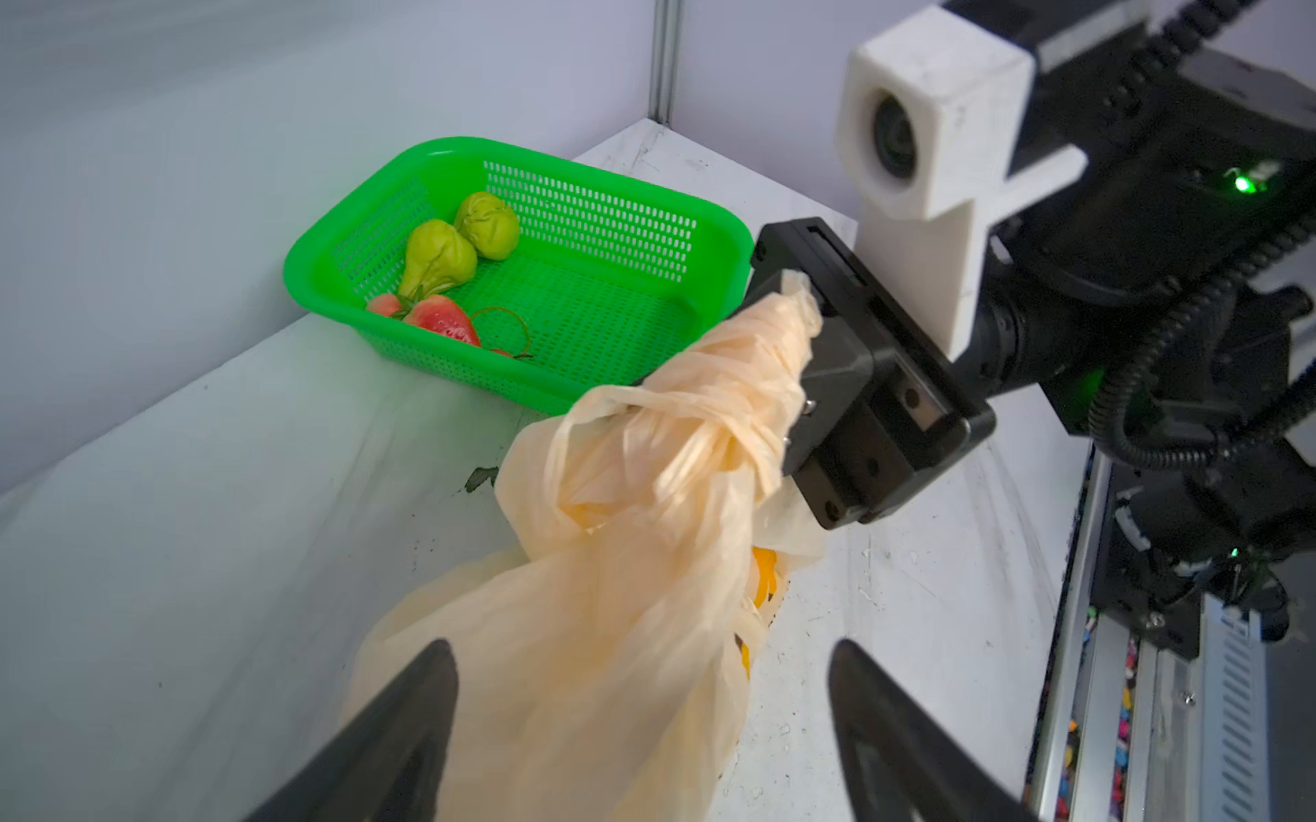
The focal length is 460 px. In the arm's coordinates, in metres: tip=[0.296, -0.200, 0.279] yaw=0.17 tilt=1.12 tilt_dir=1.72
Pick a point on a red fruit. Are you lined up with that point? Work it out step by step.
Red fruit: pixel (436, 315)
Spot straight below the gripper: (629, 752)
Error right in the image ≈ -0.178 m
Error up in the image ≈ 0.304 m
Image right, in the arm's axes = (cos(yaw), sin(yaw)) = (cos(0.17), sin(0.17)) = (0.986, 0.169)
Image up, in the arm's axes = (-sin(yaw), cos(yaw)) = (-0.169, 0.986)
Move = error right × image right + error up × image up = -0.178 × (0.986, 0.169) + 0.304 × (-0.169, 0.986) = (-0.227, 0.270) m
Target = tip + move = (0.296, -0.200) + (-0.227, 0.270) = (0.069, 0.070) m
Distance to move = √((-0.227)² + 0.270²) = 0.353 m
Lined up (within 0.02 m)? 0.353 ≥ 0.02, so no
